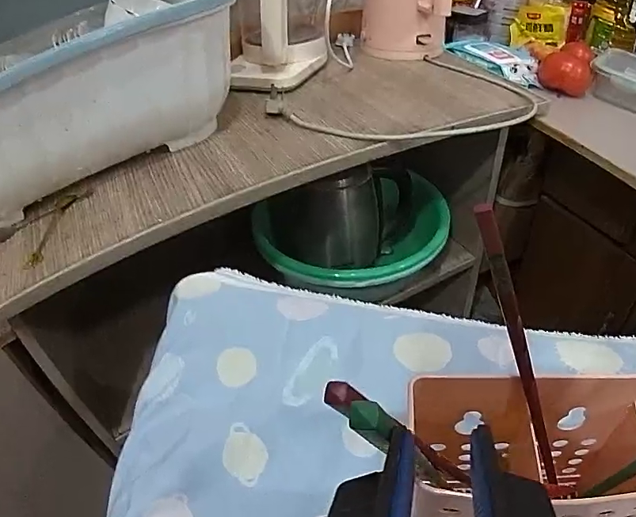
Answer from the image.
Input: Could you estimate how far the point at (545,287) is from the camera in centimeters? Number only.
Output: 95.0
Input: What's the range from the camera to the point at (492,26) in centimeters? Number only.
Output: 84.8
Input: What's the camera's distance to the point at (98,304) in centimeters? Number only.
Output: 85.2
Input: From the camera's point of view, is the point at (242,194) or the point at (537,280) farther away?
Output: point at (537,280)
Input: Estimate the depth separation of the point at (503,96) relative to the point at (236,195). (in centimeters) Number only.
Output: 16.0
